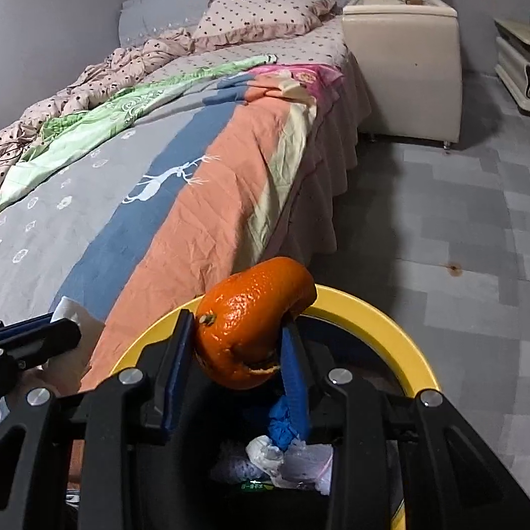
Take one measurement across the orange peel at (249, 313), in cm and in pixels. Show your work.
Actual size: about 5.6 cm
Endpoints: (213, 380), (281, 257)
Apparent size = sqrt((281 - 213)^2 + (380 - 257)^2) = 141 px
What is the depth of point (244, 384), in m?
0.114
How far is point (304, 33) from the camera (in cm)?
123.5
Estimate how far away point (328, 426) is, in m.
0.064
